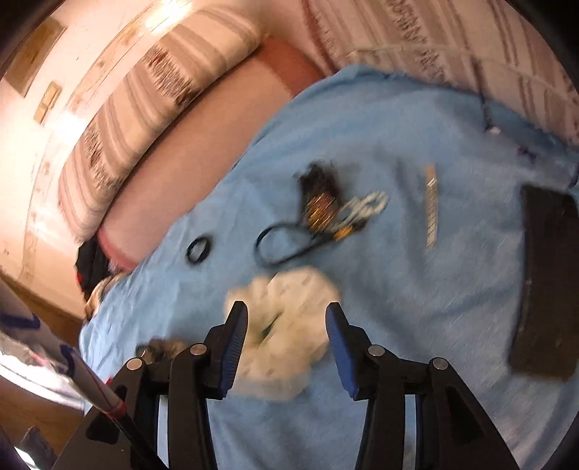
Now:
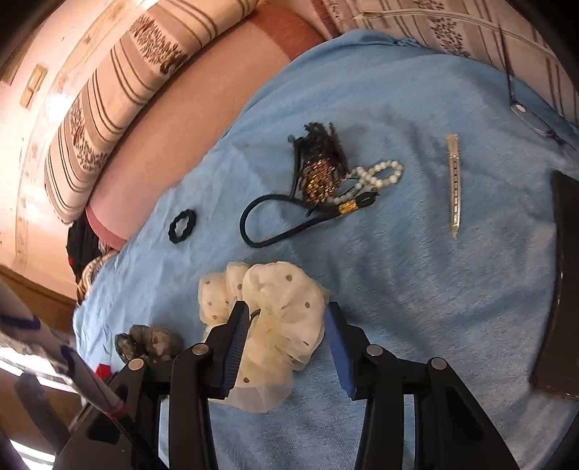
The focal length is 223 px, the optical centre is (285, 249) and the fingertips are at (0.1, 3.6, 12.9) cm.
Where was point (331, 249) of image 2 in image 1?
[331, 266]
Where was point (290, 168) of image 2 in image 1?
[297, 200]
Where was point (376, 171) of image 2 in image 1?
[367, 201]
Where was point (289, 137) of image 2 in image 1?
[295, 174]
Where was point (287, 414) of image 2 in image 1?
[297, 409]
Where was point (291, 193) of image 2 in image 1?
[298, 221]
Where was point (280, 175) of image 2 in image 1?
[288, 205]
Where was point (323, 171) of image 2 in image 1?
[323, 204]
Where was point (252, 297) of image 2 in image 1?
[269, 304]
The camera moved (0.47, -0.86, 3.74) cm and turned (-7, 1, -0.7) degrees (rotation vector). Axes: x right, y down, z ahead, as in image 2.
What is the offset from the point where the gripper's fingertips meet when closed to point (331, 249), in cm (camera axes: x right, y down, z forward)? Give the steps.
Match in image 1: (331, 266)
Lens distortion: small
With the camera's turn undone = (331, 266) rotated by (7, -1, 0.7) degrees = (327, 239)
Disparity in y = 239 - 249 = -10 px
Pixels from centre = 239 - 249 = -10 px
Depth = (focal length * move down - pixels from centre * move ahead) / disparity = (223 * (-0.86) - (-10) * 3.74) / (-10) = (-191.78 - (-37.4)) / (-10) = -154.38 / (-10) = 15.4 cm
Right of the camera = (x - centre x) * depth / focal length = (331 - 285) * 15.4 / 223 = 3.2 cm
Down from the camera = (y - centre y) * depth / focal length = (249 - 249) * 15.4 / 223 = 0.0 cm
Offset = (right, down, depth) - fingertips = (3.2, 0.0, 15.4) - (0.1, 3.6, 12.9) = (3.1, -3.6, 2.5) cm
Is that point where the fingertips would close? no
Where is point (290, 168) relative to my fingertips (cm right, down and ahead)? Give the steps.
Match in image 1: (297, 200)
Lens distortion: small
With the camera's turn undone = (297, 200) rotated by (7, -1, 0.7) degrees = (294, 171)
Disparity in x = 294 - 290 = 4 px, too small to triangulate
Depth: about 22.3 cm
Right of the camera: about 0.5 cm
Down from the camera: about -8.5 cm
Offset = (right, down, depth) - fingertips = (0.5, -8.5, 22.3) - (0.1, 3.6, 12.9) = (0.4, -12.1, 9.4) cm
Is that point where the fingertips would close? no
